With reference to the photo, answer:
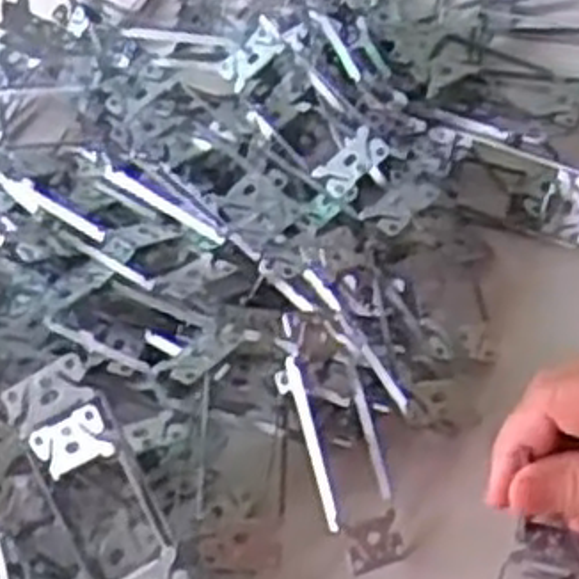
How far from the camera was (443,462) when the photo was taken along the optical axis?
492mm

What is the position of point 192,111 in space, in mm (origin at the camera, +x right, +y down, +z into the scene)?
(-48, -89, 580)

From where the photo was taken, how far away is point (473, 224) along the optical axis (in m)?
0.555

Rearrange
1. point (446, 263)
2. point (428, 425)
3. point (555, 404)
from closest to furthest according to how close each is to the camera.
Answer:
point (555, 404) → point (428, 425) → point (446, 263)

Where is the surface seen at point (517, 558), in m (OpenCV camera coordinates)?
(0.089, 0.104, 0.455)

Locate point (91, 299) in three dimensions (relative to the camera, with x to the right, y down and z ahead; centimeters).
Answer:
(-8.8, 0.4, 53.0)

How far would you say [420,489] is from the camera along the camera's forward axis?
1.596ft

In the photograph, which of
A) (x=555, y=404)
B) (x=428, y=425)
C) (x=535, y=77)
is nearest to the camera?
(x=555, y=404)

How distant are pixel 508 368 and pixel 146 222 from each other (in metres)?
0.177

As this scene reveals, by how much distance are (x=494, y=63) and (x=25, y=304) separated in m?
0.268

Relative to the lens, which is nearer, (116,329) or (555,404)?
(555,404)

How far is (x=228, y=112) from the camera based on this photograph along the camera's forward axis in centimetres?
57.9

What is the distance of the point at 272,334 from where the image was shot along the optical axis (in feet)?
1.632

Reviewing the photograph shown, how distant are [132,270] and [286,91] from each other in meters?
0.130

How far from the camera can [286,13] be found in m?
0.599

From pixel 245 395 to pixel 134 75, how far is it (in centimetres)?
18.6

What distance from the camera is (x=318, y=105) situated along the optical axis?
1.914 ft

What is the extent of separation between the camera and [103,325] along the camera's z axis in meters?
0.530

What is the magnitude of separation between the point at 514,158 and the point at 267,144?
0.120 metres

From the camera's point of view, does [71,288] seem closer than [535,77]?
Yes

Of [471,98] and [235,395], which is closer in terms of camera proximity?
[235,395]

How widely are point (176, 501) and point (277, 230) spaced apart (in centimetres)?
12.6

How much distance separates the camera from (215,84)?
59.4 centimetres
